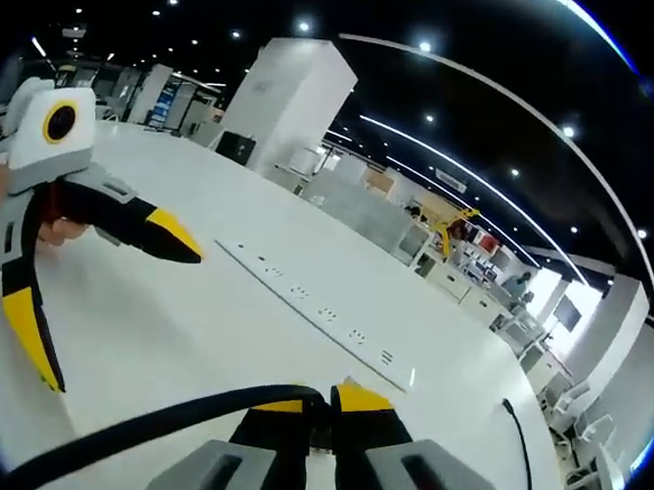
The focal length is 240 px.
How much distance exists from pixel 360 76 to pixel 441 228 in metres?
3.172

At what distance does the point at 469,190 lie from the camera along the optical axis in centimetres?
481.4

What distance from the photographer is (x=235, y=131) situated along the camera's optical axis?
275.7cm

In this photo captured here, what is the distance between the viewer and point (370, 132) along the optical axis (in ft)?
16.765

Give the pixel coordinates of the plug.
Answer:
(319, 424)

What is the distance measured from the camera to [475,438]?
0.164 m

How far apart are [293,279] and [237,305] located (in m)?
0.110

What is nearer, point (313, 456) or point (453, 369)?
point (313, 456)

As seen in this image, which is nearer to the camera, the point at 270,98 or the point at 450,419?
the point at 450,419

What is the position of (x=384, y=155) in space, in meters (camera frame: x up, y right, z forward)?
(2.107, 1.325, 5.140)

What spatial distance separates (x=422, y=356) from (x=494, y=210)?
6024mm

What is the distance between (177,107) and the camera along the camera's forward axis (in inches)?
239.60

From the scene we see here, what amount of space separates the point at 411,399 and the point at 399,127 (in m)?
5.456

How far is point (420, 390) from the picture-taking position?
217 millimetres

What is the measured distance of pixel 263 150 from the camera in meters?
2.624

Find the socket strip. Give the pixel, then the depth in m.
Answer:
(316, 311), 0.267 m

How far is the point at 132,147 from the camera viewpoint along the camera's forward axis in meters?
0.533

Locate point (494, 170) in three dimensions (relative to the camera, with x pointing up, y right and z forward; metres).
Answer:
(1.537, 3.235, 3.626)

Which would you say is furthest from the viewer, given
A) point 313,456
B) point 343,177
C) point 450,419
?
point 343,177

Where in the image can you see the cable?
[126,434]
